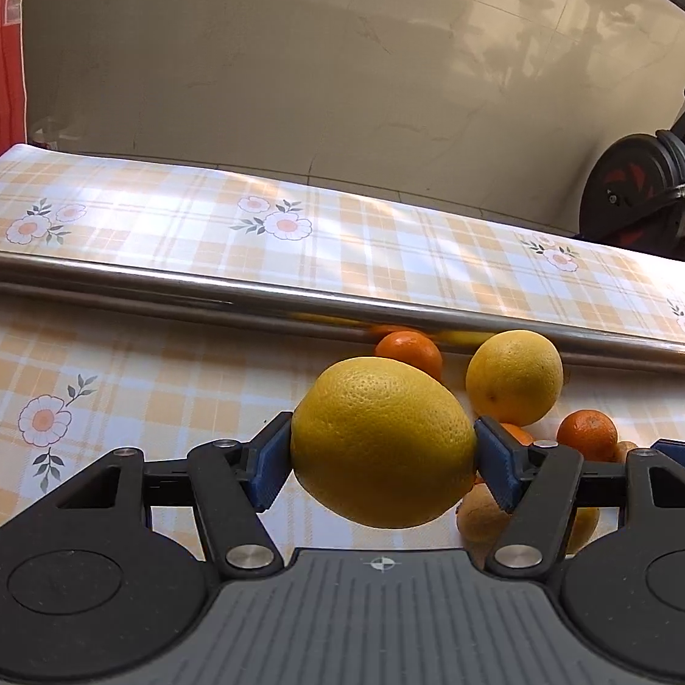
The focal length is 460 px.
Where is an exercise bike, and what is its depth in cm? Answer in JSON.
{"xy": [651, 190], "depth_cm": 109.8}
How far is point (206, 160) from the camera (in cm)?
131.7
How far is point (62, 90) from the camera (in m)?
1.048
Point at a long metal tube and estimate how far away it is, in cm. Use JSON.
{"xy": [106, 286], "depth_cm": 23.0}
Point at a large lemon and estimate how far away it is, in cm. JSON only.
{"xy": [383, 442], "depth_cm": 11.5}
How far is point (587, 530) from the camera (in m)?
0.183
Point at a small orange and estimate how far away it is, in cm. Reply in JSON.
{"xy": [407, 346], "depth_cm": 24.7}
